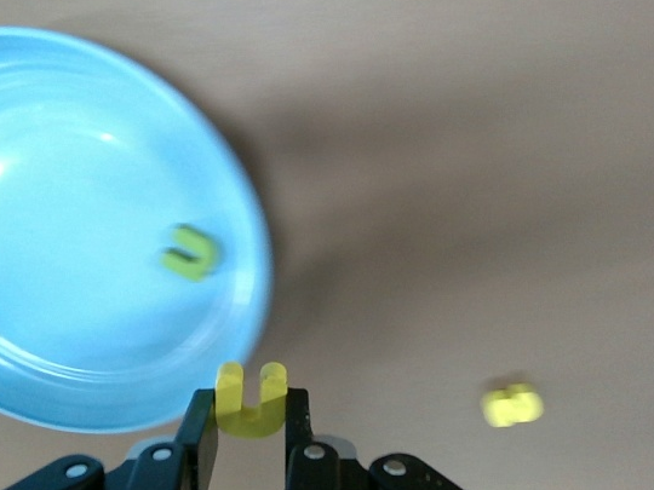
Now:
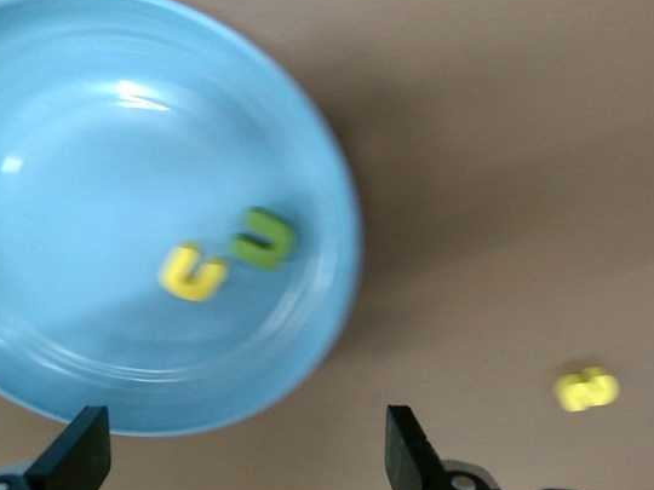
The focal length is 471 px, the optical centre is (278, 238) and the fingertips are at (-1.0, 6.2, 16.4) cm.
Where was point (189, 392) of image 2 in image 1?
[134, 393]
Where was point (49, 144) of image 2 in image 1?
[3, 166]
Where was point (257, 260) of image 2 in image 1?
[184, 272]
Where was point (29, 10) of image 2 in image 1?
out of view
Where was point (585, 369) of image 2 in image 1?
[511, 386]
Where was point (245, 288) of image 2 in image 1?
[177, 297]
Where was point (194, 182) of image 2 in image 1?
[130, 201]
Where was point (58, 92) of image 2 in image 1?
[7, 120]
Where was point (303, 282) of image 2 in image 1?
[227, 293]
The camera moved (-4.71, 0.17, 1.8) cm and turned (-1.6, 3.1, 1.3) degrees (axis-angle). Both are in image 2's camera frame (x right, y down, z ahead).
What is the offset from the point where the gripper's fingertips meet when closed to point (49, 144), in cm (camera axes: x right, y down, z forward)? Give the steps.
Same point in image 1: (3, 166)
Lens distortion: small
Corrected for the turn = (3, 166) rotated by (1.6, -3.1, -1.3) degrees = (-36, 157)
Disparity in x = -36 − 49 = -85 px
Pixels from centre = -36 − 278 = -314 px
Depth = (focal length × move right − pixels from centre × move ahead) / disparity = (471 × (-4.71) − (-314) × 1.8) / (-85) = (-2218.41 − (-565.2)) / (-85) = -1653.21 / (-85) = 19.4 cm
Right of the camera = (x − centre x) × depth / focal length = (49 − 278) × 19.4 / 471 = -9.4 cm
Down from the camera = (y − centre y) × depth / focal length = (144 − 238) × 19.4 / 471 = -3.9 cm
Offset = (right, down, depth) − fingertips = (-9.4, -3.9, 19.4) − (-1.0, 6.2, 16.4) = (-8.4, -10.1, 3.0) cm
Would the fingertips close on that exact spot? no
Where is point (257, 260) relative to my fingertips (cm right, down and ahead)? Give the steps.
Same point in image 1: (184, 272)
Lens distortion: small
Corrected for the turn = (184, 272) rotated by (1.6, -3.1, -1.3) degrees = (158, 262)
Disparity in x = 158 − 257 = -99 px
Pixels from centre = 158 − 278 = -120 px
Depth = (focal length × move right − pixels from centre × move ahead) / disparity = (471 × (-4.71) − (-120) × 1.8) / (-99) = (-2218.41 − (-216)) / (-99) = -2002.41 / (-99) = 20.2 cm
Right of the camera = (x − centre x) × depth / focal length = (257 − 278) × 20.2 / 471 = -0.9 cm
Down from the camera = (y − centre y) × depth / focal length = (260 − 238) × 20.2 / 471 = 0.9 cm
Offset = (right, down, depth) − fingertips = (-0.9, 0.9, 20.2) − (-1.0, 6.2, 16.4) = (0.1, -5.3, 3.8) cm
Would the fingertips close on that exact spot? no
